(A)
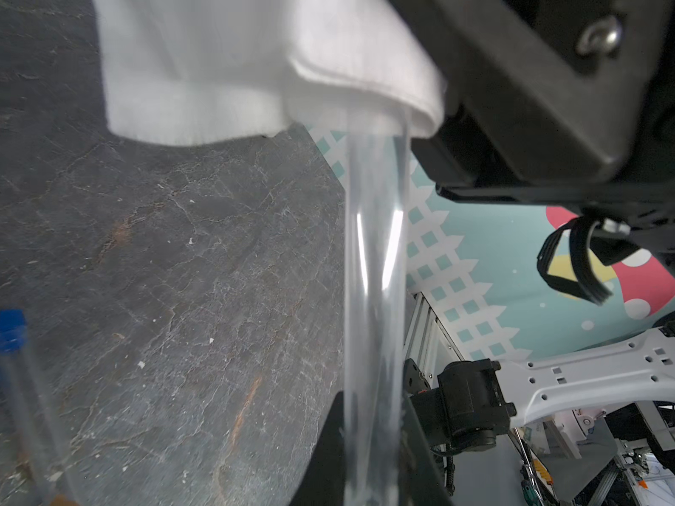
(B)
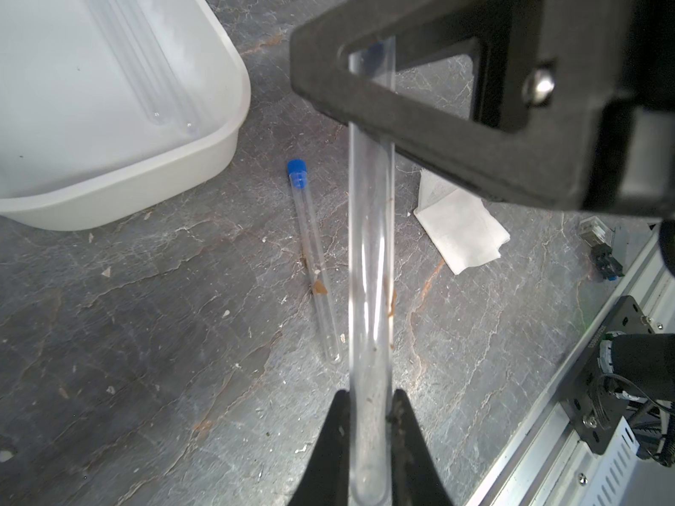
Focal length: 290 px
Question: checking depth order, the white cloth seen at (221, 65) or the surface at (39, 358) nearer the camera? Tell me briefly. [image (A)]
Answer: The white cloth seen at (221, 65) is closest.

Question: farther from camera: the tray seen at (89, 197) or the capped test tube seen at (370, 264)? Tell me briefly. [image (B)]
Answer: The tray is the more distant one.

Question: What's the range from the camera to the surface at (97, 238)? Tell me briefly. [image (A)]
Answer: That's 24.2 centimetres.

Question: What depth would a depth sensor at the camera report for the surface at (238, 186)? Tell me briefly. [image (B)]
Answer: It's about 23.9 centimetres away.

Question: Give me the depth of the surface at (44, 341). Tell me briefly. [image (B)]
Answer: It's 18.4 centimetres away.

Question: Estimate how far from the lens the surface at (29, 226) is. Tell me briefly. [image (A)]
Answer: Roughly 21.7 centimetres from the viewpoint.

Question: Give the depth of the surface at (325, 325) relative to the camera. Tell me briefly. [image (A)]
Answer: Roughly 38.3 centimetres.

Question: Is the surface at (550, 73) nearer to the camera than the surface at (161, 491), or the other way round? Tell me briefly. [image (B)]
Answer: The surface at (550, 73) sits closer.

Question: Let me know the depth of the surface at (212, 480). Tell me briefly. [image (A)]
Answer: Roughly 22.3 centimetres.

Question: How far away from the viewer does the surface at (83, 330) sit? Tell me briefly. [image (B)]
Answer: That's 19.0 centimetres.

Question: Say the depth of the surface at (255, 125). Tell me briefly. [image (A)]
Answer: The surface at (255, 125) sits about 6.9 centimetres away.

